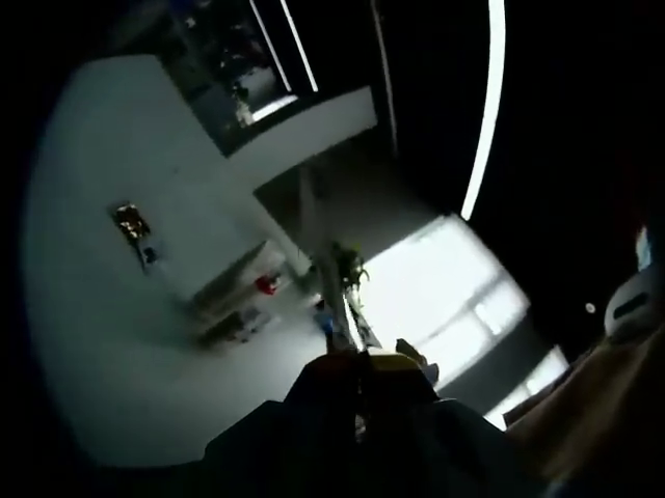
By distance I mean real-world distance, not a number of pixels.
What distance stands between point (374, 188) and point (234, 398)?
311.6cm

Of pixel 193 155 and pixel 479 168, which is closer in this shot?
pixel 193 155

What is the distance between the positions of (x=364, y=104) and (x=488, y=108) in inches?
72.23

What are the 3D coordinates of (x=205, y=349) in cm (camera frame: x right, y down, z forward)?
(-21.9, 13.9, 25.0)

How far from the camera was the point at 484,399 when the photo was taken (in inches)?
66.39

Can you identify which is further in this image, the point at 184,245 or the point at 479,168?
the point at 479,168

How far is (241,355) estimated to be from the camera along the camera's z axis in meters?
0.328

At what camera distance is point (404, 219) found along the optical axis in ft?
9.252

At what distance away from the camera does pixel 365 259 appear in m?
2.674

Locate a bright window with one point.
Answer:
[436, 291]

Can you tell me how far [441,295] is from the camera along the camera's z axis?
2344 mm

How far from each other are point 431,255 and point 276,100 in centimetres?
452.4

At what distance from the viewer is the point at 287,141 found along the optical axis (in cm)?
245.1

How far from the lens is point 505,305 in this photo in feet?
6.904

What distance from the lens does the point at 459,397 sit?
5.848 ft

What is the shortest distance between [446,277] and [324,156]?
2.671m

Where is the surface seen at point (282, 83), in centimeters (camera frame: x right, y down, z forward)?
(-167.9, -407.1, 383.3)

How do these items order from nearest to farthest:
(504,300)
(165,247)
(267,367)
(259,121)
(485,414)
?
(165,247) → (267,367) → (485,414) → (504,300) → (259,121)
